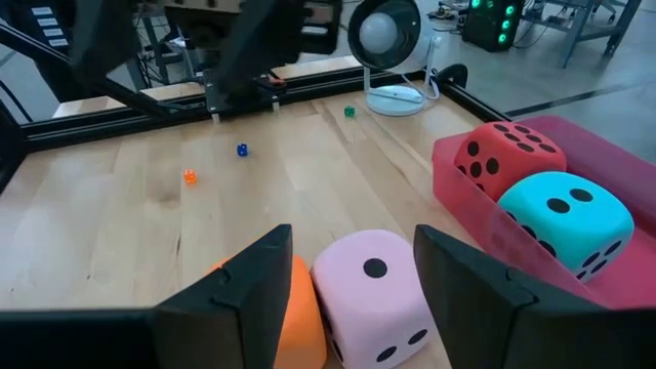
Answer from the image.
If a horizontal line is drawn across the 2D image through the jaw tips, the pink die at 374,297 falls below it.
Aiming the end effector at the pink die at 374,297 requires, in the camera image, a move down.
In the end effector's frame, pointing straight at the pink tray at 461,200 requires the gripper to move down.
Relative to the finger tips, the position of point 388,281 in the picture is lower.
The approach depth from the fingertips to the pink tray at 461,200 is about 226mm.
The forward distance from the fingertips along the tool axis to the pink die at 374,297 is 82mm.
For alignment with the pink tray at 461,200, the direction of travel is right.
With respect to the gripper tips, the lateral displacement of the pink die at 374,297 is 21mm right.
